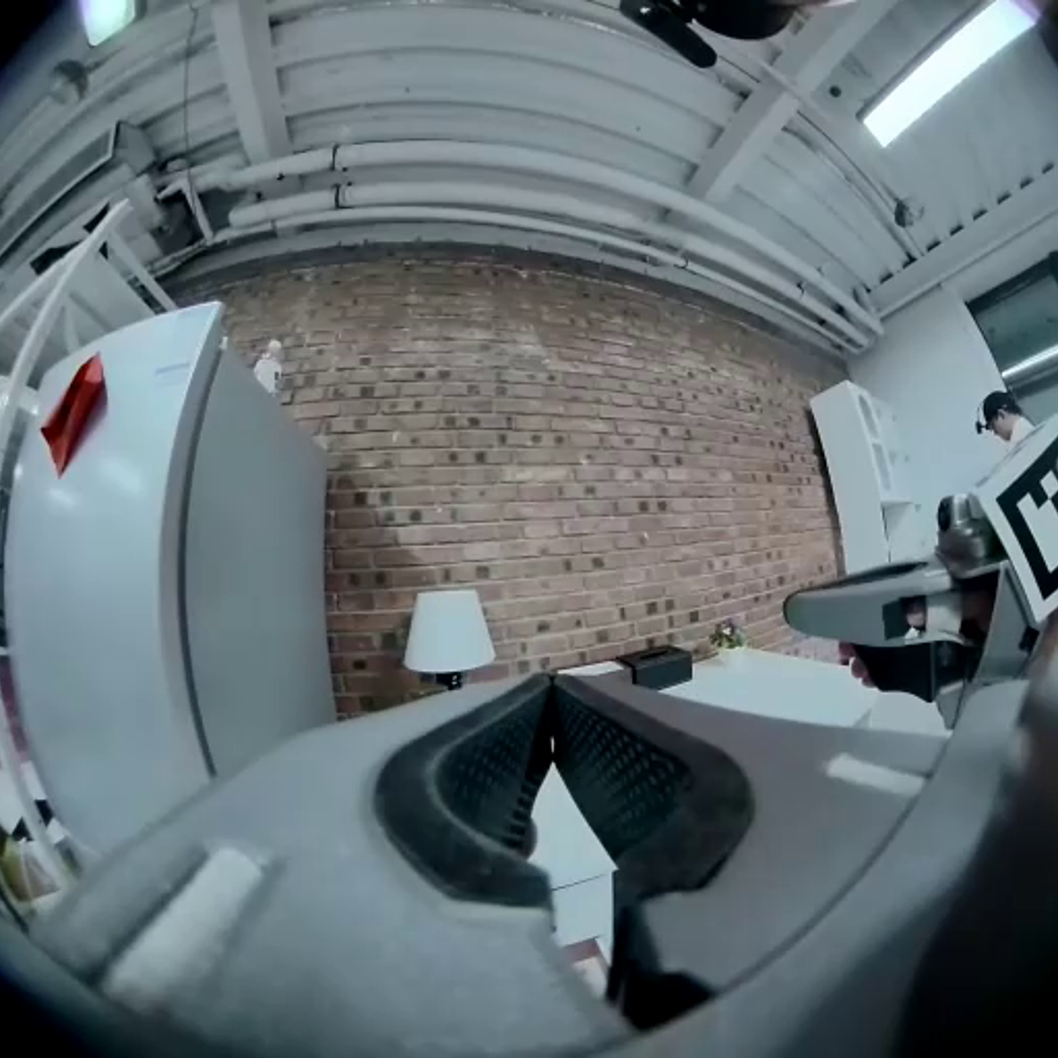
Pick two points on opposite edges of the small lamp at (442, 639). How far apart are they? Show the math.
Physical span ≈ 18.2 cm
Opposite edges: (408, 642), (489, 637)
Apparent span = sqrt((489 - 408)^2 + (642 - 637)^2) = 81 px
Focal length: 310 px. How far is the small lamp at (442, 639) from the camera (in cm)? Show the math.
Distance = focal length * physical span / apparent span = 310 * 18.2 / 81 = 69.7 cm
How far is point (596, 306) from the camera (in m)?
1.185
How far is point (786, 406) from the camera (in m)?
1.474
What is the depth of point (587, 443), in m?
1.057
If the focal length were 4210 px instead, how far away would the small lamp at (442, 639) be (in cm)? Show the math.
Distance = focal length * physical span / apparent span = 4210 * 18.2 / 81 = 946.0 cm
